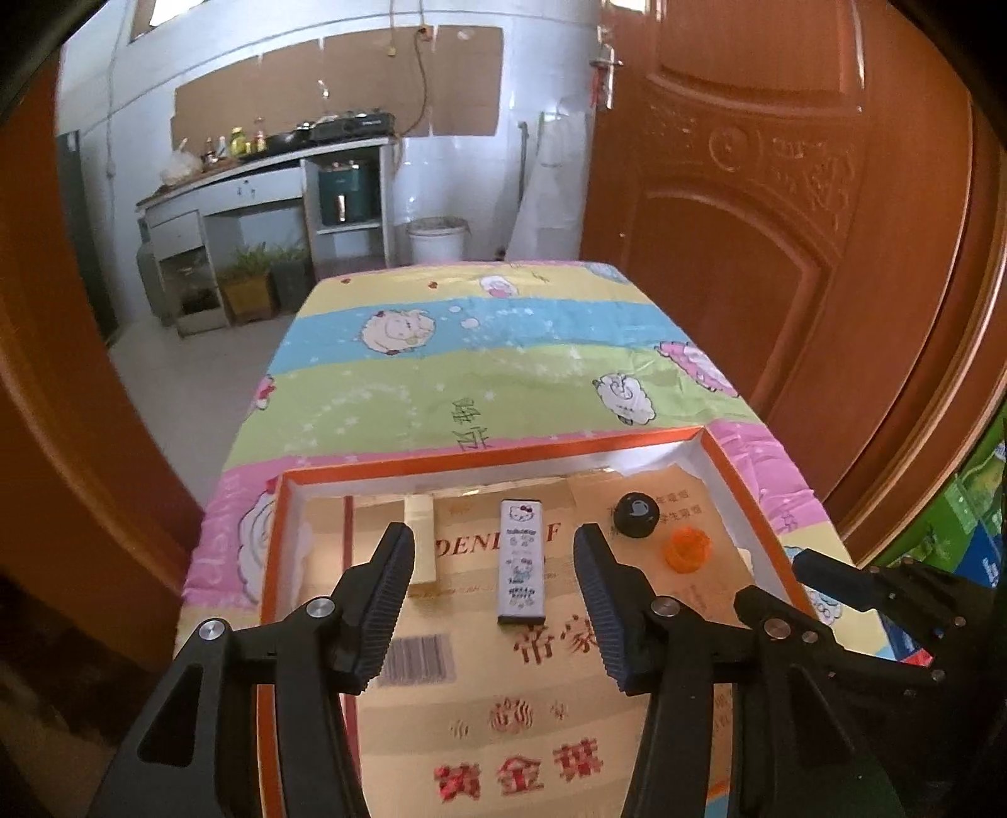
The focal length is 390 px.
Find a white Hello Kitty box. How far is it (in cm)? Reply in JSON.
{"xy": [522, 559], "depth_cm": 20.5}
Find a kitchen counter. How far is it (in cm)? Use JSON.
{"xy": [264, 183], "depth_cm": 110.2}
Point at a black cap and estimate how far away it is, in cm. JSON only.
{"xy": [636, 513], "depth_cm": 23.0}
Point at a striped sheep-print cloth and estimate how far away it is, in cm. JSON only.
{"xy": [478, 365], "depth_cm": 36.3}
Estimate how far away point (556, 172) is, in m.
1.221
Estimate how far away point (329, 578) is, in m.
0.201
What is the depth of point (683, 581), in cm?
20.6
